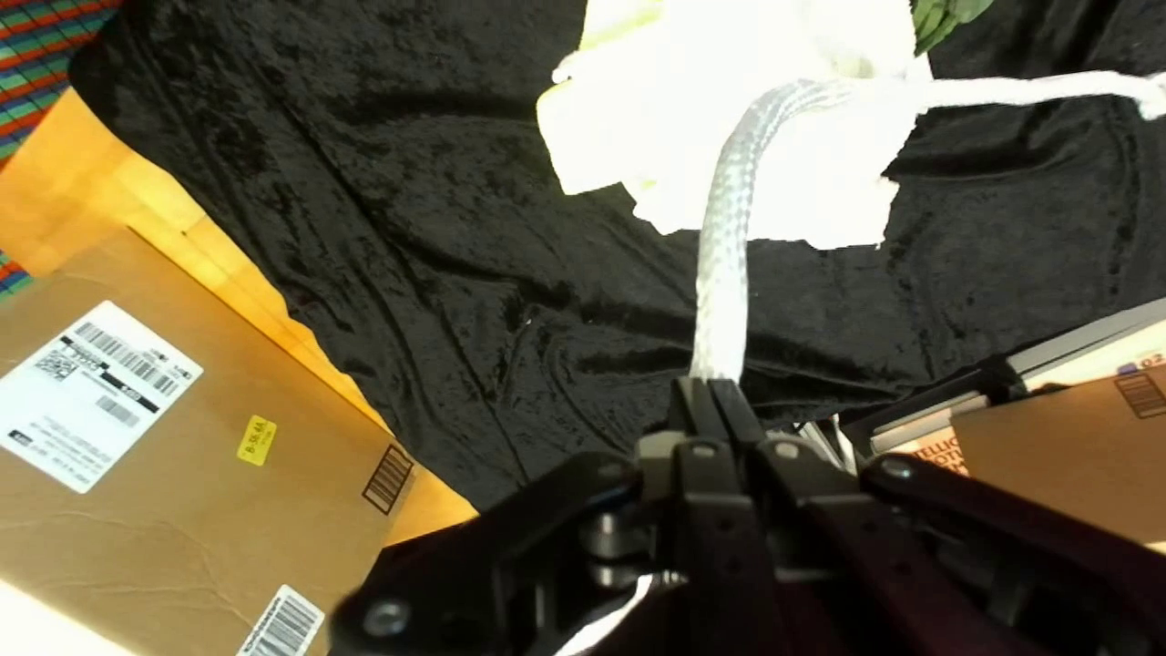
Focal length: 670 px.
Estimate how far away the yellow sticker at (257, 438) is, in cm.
65.5
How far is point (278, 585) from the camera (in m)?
0.597
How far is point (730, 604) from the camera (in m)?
0.079
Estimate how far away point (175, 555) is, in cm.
54.7
